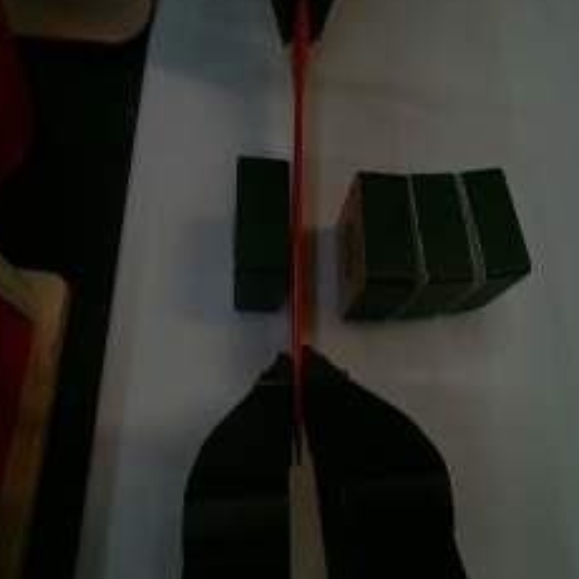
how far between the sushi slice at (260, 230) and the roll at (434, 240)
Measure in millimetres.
59 millimetres.
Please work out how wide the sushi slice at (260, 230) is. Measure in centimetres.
1.8 centimetres.
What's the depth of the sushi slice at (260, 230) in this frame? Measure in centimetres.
13.0 centimetres.
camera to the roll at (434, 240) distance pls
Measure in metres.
0.132 metres.
